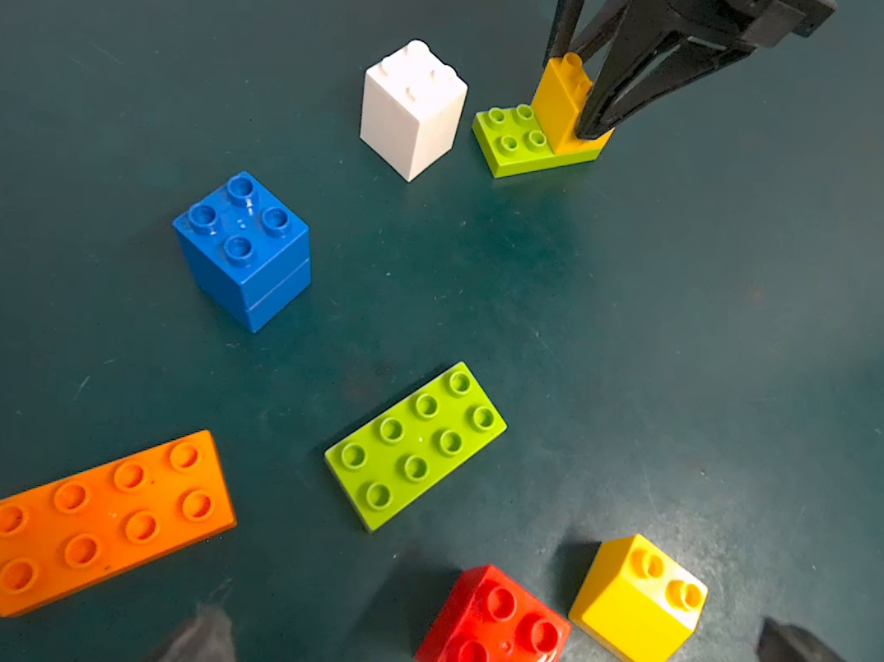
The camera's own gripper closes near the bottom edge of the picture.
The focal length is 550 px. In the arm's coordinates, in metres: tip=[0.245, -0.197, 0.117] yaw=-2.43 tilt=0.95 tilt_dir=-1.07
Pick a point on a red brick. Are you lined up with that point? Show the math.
Red brick: at (496, 658)
Going straight down, the gripper lands at: (424, 647)
Gap right in the picture ≈ 0.019 m
Gap up in the picture ≈ -0.003 m
Picture right, in the arm's axes = (cos(yaw), sin(yaw)) = (cos(-2.43), sin(-2.43)) = (-0.757, -0.653)
Picture up, in the arm's axes = (-sin(yaw), cos(yaw)) = (0.653, -0.757)
Move = gap right × picture right + gap up × picture up = 0.019 × (-0.757, -0.653) + (-0.003) × (0.653, -0.757) = (-0.016, -0.010) m
Goal = tip + move = (0.245, -0.197) + (-0.016, -0.010) = (0.229, -0.207) m
Distance to move = √((-0.016)² + (-0.010)²) = 0.019 m
Lined up (within 0.02 m)? 0.019 < 0.02, so yes
